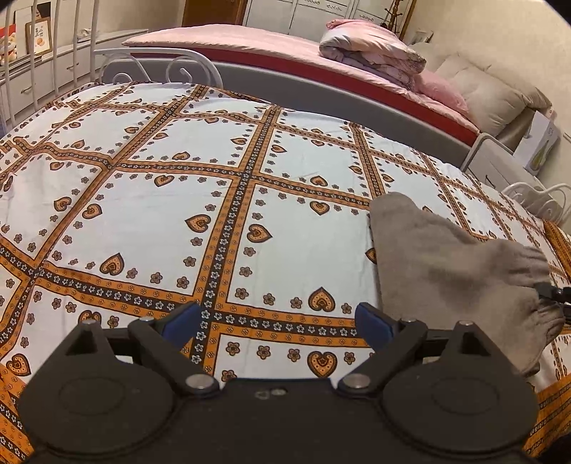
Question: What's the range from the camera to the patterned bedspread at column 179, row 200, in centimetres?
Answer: 27.8 centimetres

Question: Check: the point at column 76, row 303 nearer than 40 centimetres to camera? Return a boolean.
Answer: true

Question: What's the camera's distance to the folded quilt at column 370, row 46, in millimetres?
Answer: 947 millimetres

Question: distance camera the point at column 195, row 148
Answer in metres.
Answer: 0.357 metres

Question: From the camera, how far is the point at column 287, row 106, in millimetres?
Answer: 1010 millimetres

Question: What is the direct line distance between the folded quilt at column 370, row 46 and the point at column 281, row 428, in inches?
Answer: 54.4 inches

